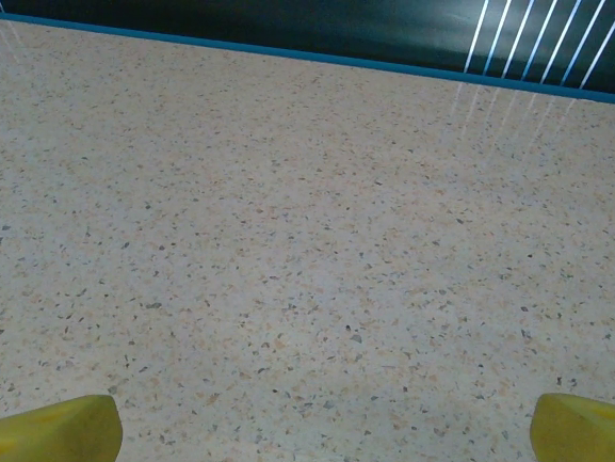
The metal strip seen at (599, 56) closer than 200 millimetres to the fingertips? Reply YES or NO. NO
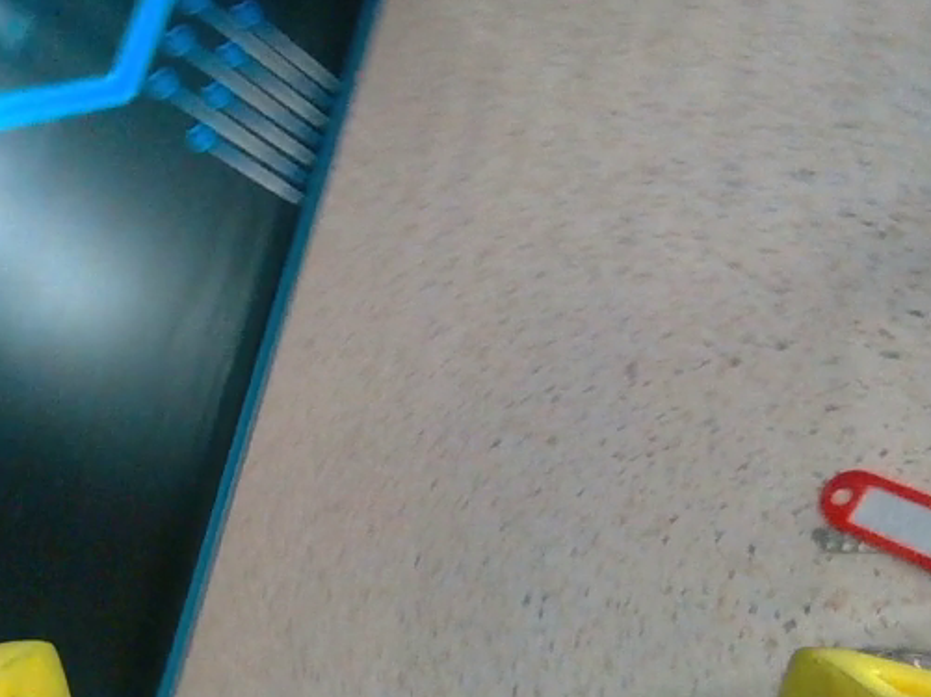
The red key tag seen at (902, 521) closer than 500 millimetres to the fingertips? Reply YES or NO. YES
